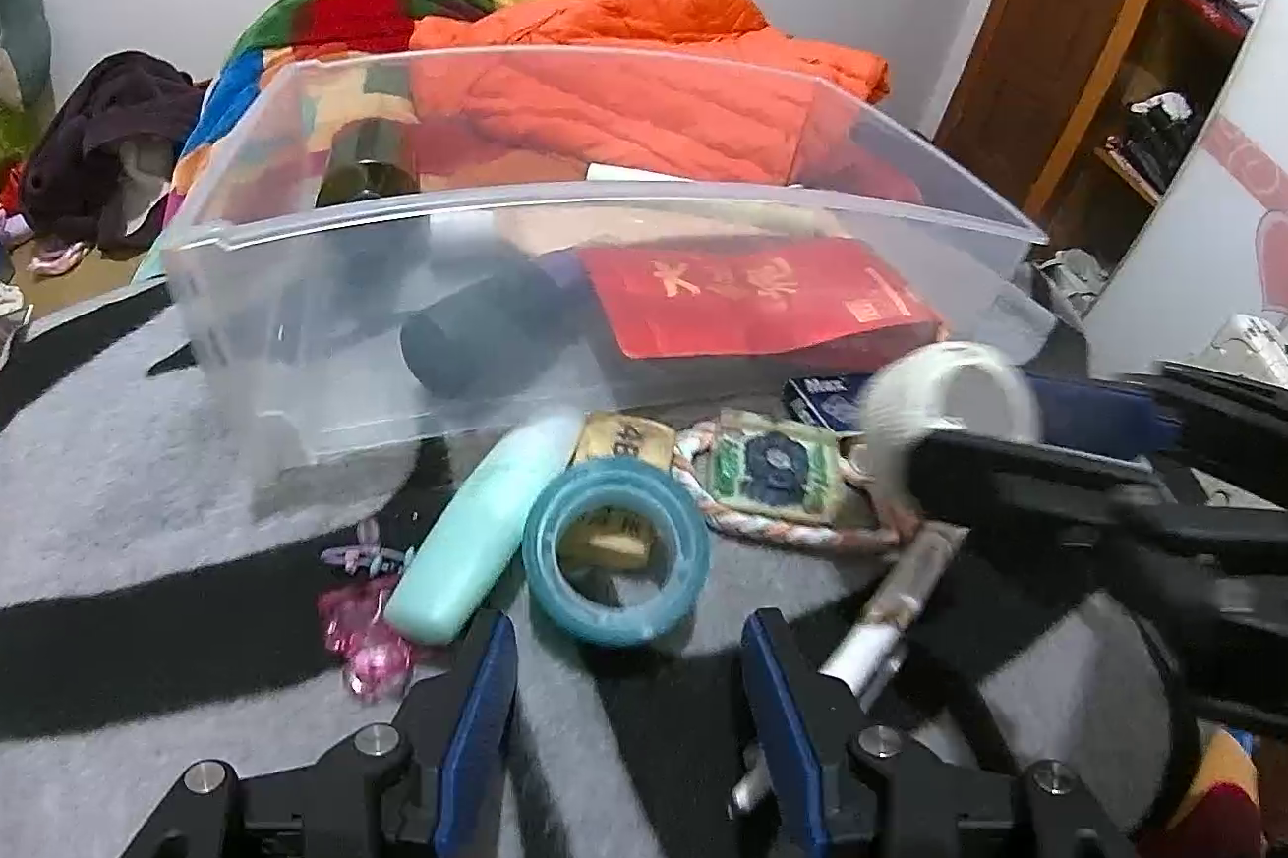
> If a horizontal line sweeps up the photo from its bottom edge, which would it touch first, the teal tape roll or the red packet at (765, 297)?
the teal tape roll
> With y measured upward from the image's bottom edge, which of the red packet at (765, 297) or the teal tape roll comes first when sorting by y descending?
the red packet
